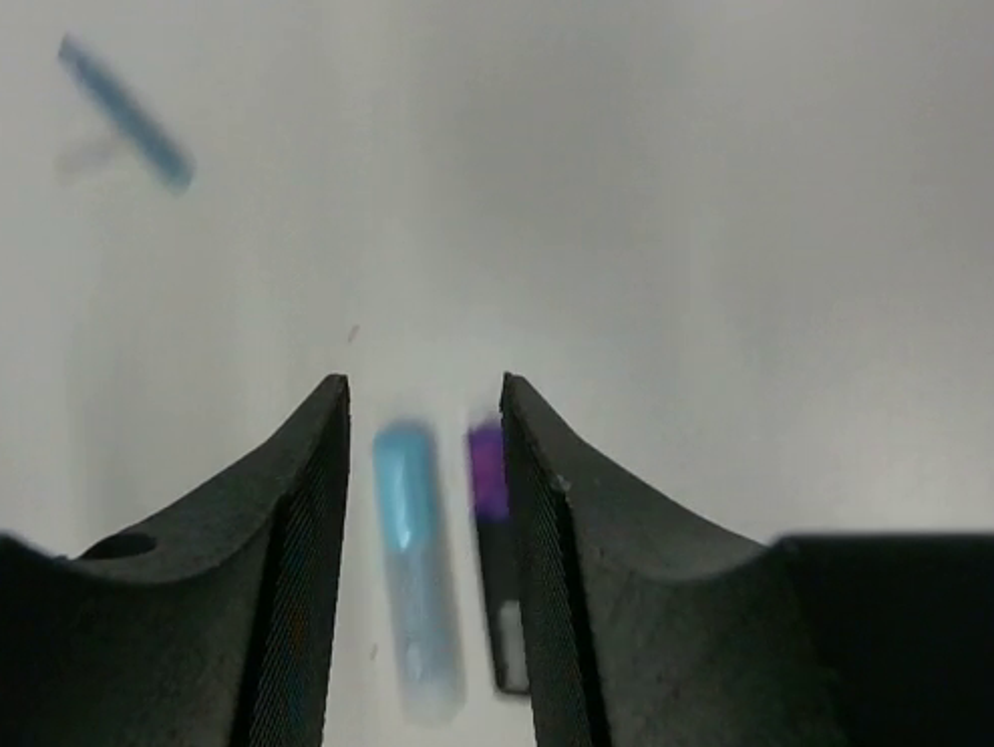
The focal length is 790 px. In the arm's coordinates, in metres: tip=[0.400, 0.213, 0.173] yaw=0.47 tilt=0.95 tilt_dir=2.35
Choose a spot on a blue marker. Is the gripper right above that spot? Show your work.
Blue marker: at (166, 156)
Spot straight below the gripper: (590, 345)
Offset right in the image ~ -0.198 m
Offset up in the image ~ 0.086 m
Image right, in the arm's axes = (cos(yaw), sin(yaw)) = (cos(0.47), sin(0.47)) = (0.892, 0.453)
Image up, in the arm's axes = (-sin(yaw), cos(yaw)) = (-0.453, 0.892)
Move = offset right * image right + offset up * image up = -0.198 * (0.892, 0.453) + 0.086 * (-0.453, 0.892) = (-0.216, -0.013) m
New position = tip + move = (0.400, 0.213) + (-0.216, -0.013) = (0.184, 0.200) m
Distance to move = sqrt((-0.216)**2 + (-0.013)**2) = 0.216 m
Lined up (within 0.02 m)? 0.216 >= 0.02, so no
